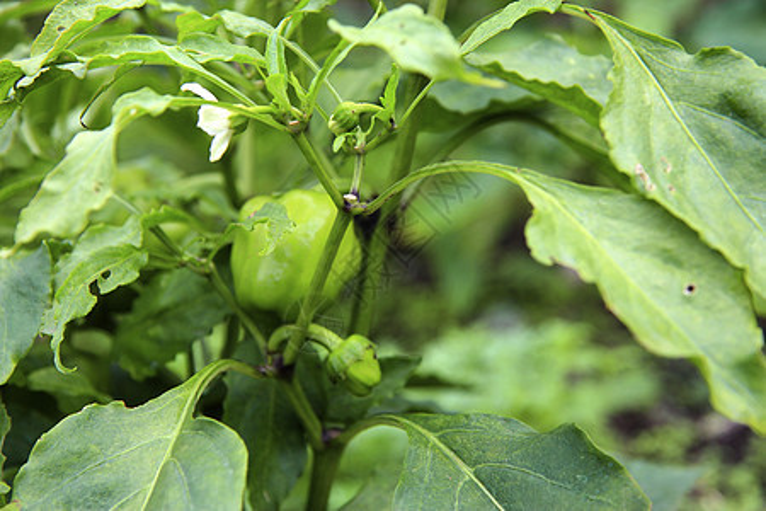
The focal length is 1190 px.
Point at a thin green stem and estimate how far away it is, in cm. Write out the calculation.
Location: (317, 285)
Edge pixels: (288, 365), (344, 212)
Span in the image = √((344 − 288)² + (365 − 212)²) = 163 px
Physical span ≈ 7.2 cm
Distance = focal length × physical span / span in the image = 1190 × 7.2 / 163 = 52.6 cm
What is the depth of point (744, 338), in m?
0.448
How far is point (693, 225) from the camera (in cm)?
46.6
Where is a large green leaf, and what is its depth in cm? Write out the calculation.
Location: (169, 55)
Edge pixels: (77, 50), (262, 58)
Span in the image = √((262 − 77)² + (58 − 50)²) = 185 px
Physical span ≈ 7.8 cm
Distance = focal length × physical span / span in the image = 1190 × 7.8 / 185 = 50.2 cm
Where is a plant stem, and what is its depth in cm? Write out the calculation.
Location: (382, 225)
Edge pixels: (358, 331), (419, 75)
Span in the image = √((419 − 358)² + (331 − 75)²) = 263 px
Physical span ≈ 13.0 cm
Distance = focal length × physical span / span in the image = 1190 × 13.0 / 263 = 58.8 cm
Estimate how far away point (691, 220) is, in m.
0.470
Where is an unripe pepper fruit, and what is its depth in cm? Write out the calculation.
Location: (290, 254)
Edge pixels: (239, 298), (336, 213)
Span in the image = √((336 − 239)² + (298 − 213)²) = 129 px
Physical span ≈ 6.1 cm
Distance = focal length × physical span / span in the image = 1190 × 6.1 / 129 = 56.3 cm
